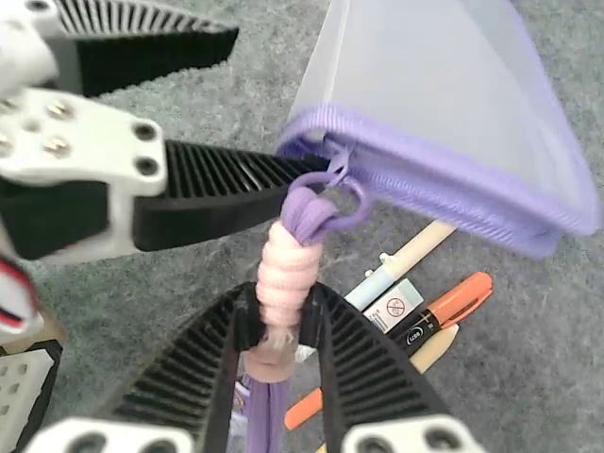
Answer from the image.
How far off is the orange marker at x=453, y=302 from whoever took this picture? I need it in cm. 24.6 cm
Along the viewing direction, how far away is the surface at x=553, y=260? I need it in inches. 10.4 in
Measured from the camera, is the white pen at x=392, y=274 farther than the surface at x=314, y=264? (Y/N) Y
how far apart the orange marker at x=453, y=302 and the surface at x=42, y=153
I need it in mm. 216 mm
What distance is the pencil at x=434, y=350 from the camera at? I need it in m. 0.240 m
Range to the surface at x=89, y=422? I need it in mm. 73 mm
